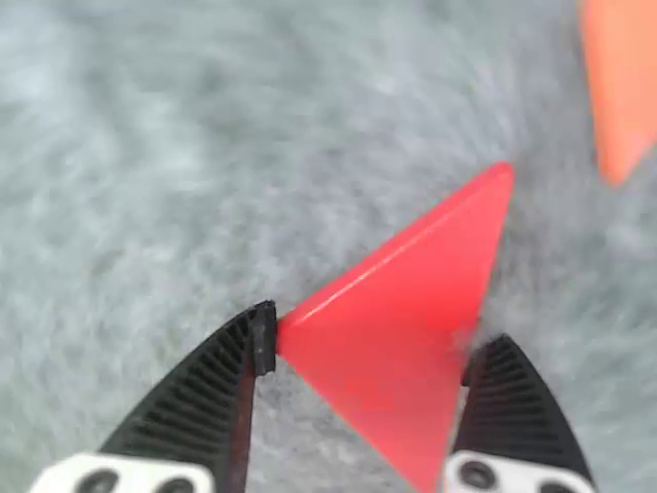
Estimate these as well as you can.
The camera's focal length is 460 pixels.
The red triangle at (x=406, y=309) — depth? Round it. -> About 5 inches
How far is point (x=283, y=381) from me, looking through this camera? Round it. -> About 6 inches
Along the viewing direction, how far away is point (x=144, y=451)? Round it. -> About 3 inches
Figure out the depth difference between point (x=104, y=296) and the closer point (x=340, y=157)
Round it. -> About 1 inch
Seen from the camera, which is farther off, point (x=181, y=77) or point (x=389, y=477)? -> Point (x=389, y=477)
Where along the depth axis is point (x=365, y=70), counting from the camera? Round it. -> About 4 inches
